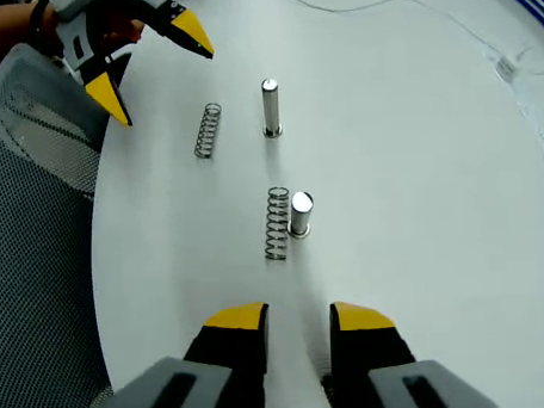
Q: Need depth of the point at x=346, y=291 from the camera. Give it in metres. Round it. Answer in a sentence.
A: It's about 0.17 m away.
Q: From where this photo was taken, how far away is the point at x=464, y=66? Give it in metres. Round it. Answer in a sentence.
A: I'd estimate 0.25 m.
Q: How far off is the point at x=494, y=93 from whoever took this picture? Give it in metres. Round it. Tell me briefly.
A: Looks like 0.23 m.
